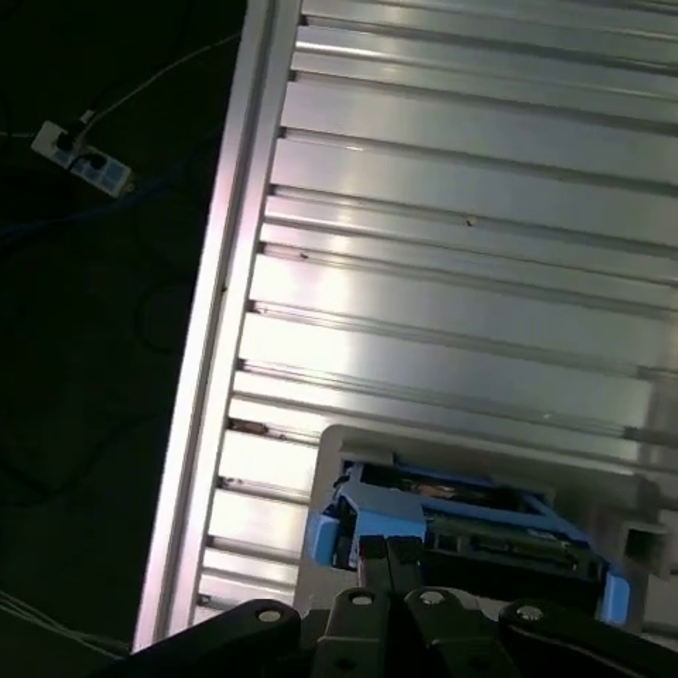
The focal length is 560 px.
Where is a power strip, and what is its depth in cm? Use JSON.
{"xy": [110, 177], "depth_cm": 123.5}
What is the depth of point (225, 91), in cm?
124.3
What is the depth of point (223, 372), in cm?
37.6
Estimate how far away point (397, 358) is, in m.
0.369
